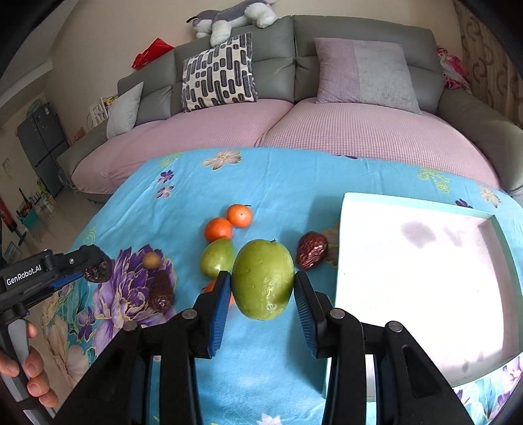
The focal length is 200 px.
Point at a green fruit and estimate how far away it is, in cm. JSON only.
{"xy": [262, 282], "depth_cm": 10.5}
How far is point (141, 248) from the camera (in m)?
0.27
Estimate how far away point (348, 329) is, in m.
0.06
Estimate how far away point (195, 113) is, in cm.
75.5
